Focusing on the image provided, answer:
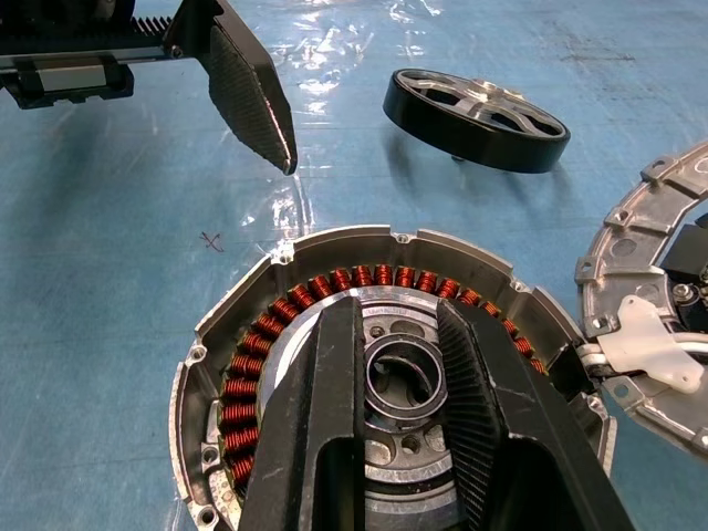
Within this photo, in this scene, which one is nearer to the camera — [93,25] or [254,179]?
[93,25]

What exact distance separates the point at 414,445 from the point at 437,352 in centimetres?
2.0

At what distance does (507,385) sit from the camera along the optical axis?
0.224 feet

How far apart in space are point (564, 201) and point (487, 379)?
0.150 meters

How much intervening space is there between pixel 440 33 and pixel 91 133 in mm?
240

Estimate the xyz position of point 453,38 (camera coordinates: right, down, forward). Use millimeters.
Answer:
(75, -165, 310)

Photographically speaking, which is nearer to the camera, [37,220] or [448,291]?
[448,291]

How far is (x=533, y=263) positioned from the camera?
0.547 ft

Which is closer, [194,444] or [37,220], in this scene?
[194,444]

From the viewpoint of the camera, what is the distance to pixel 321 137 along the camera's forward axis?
21.7 centimetres

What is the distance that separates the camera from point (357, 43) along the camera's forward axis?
0.293 metres

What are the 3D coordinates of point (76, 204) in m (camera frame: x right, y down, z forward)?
(-0.111, -0.027, 0.179)

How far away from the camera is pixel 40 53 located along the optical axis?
133mm

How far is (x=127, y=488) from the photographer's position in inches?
4.33

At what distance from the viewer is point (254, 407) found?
0.100 meters

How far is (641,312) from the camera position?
0.100m

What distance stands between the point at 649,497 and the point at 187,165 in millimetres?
202

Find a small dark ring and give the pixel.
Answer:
[405, 378]
